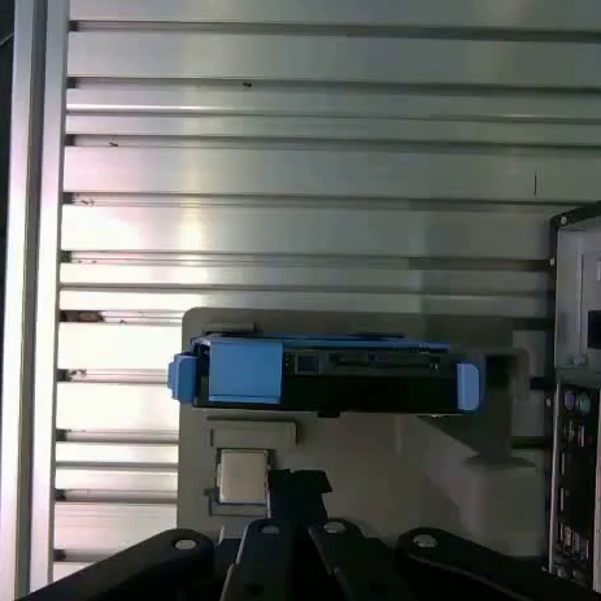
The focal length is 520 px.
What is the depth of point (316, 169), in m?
0.350
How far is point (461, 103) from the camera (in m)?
0.352
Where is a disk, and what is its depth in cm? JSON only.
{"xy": [321, 373], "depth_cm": 19.0}
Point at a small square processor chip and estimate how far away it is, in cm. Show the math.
Position in the image: (242, 474)
Edge pixels: (241, 504), (244, 449)
Size in pixels = √((244 − 241)² + (504 − 449)²) = 55 px
Real size ≈ 3.3 cm
Depth = focal length × real size / size in pixels = 520 × 3.3 / 55 = 31.2 cm
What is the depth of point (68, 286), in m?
0.348
